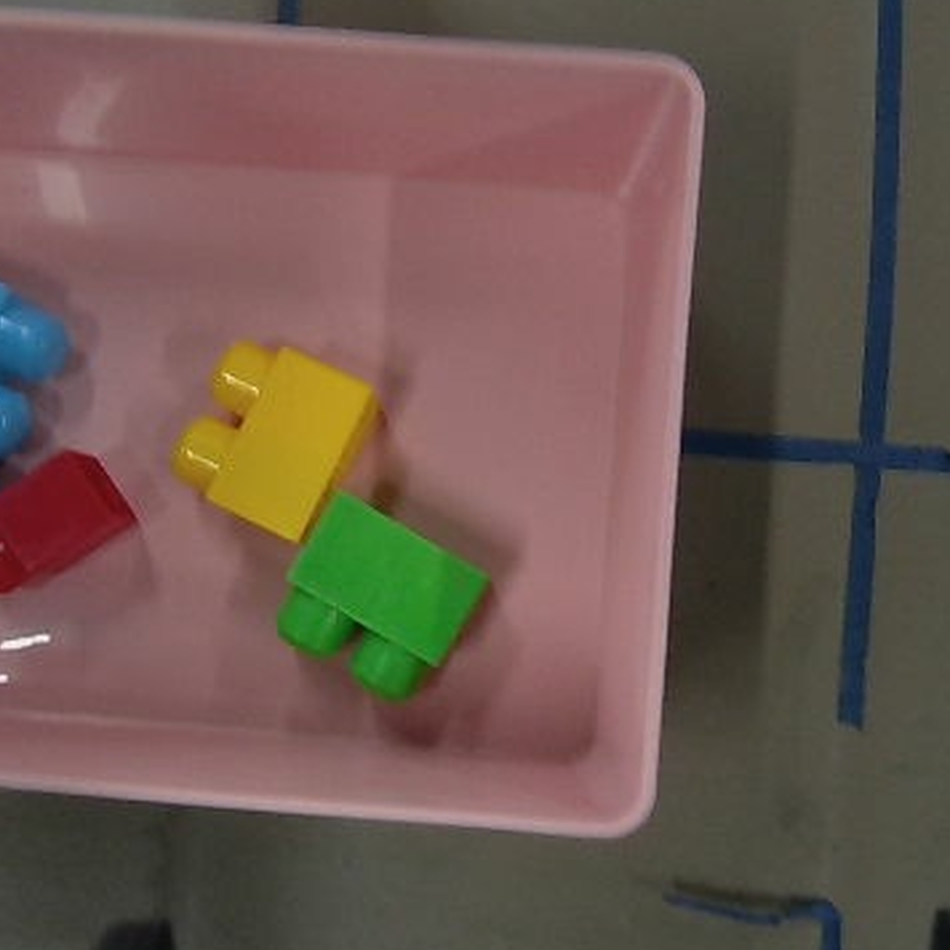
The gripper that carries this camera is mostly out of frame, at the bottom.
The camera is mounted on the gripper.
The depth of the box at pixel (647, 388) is 41.2 centimeters.
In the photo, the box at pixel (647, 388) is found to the right of the gripper.
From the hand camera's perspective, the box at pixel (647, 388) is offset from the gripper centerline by 6.8 centimeters up.
